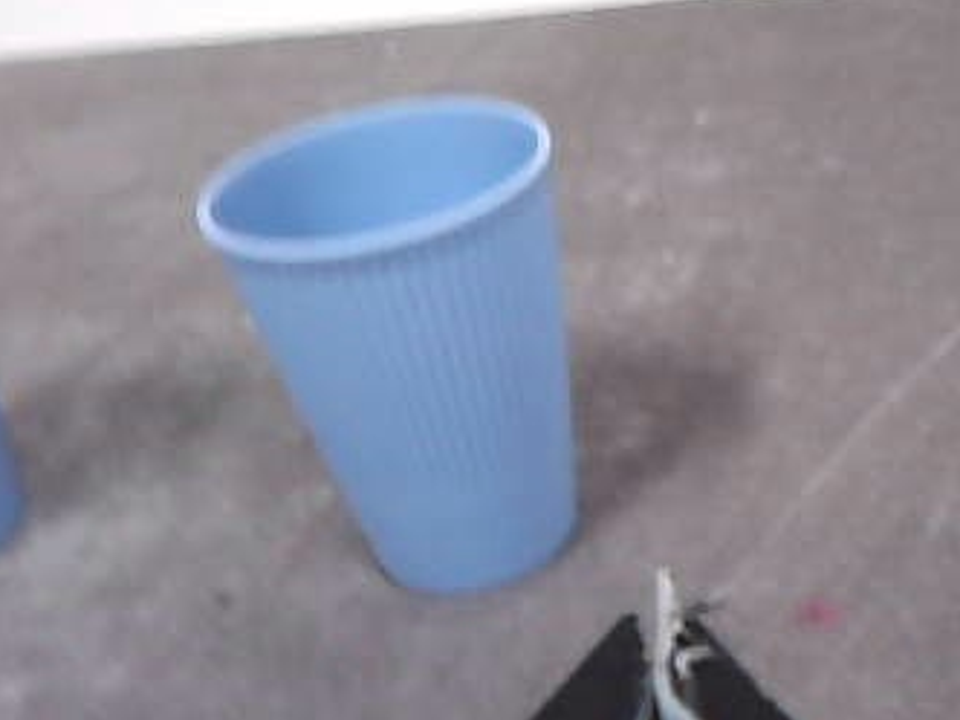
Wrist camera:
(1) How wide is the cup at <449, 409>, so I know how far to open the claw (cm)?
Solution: 6.8 centimeters.
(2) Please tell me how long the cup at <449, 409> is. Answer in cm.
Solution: 12.4 centimeters.
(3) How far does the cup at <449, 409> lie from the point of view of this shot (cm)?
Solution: 30.0 centimeters.
